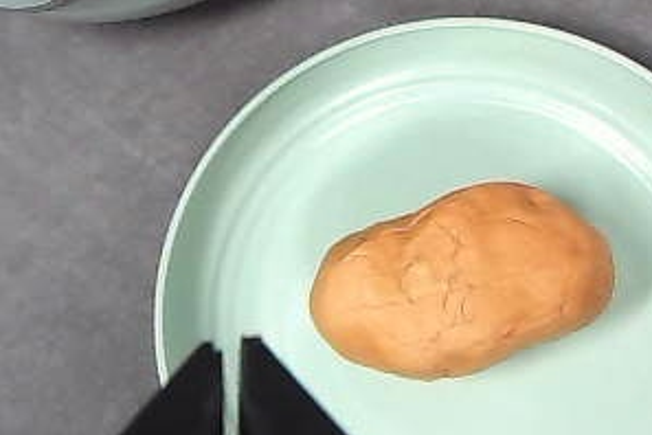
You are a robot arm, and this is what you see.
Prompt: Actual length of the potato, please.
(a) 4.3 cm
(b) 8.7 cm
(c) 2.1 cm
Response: b

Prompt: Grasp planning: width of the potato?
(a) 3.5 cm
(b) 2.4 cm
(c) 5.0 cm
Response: c

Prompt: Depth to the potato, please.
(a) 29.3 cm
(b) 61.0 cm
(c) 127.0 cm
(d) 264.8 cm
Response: a

